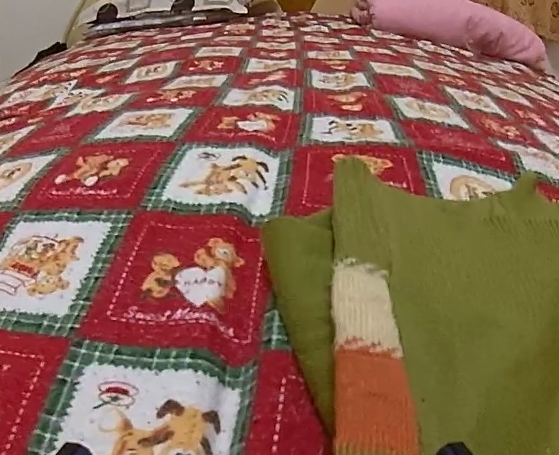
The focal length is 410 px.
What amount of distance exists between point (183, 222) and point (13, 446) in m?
0.150

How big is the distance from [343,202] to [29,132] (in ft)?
1.219

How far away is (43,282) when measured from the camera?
18.9 centimetres

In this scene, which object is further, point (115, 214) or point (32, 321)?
point (115, 214)

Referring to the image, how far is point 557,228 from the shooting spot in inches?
9.04

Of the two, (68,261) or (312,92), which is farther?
(312,92)

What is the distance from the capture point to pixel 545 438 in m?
0.109

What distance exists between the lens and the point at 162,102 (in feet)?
1.370

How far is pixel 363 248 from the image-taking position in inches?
6.39

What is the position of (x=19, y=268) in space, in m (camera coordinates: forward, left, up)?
(0.196, 0.146, -0.016)

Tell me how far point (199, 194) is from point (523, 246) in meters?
0.200

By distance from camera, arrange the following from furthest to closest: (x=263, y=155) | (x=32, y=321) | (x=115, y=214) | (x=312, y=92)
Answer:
(x=312, y=92), (x=263, y=155), (x=115, y=214), (x=32, y=321)

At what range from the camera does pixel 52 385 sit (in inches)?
5.47

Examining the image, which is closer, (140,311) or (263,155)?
(140,311)

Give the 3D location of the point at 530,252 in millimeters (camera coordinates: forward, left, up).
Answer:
(205, -145, -6)

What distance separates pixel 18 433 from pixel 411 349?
15.6 centimetres

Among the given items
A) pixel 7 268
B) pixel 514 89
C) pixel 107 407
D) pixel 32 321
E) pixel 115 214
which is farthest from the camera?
pixel 514 89

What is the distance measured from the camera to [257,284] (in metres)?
0.191

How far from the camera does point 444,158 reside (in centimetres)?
30.3

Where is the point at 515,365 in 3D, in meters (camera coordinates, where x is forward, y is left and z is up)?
(0.139, -0.097, -0.050)

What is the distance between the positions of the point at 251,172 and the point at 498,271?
16.9 cm

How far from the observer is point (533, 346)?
0.147 metres

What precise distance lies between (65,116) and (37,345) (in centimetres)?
34.9
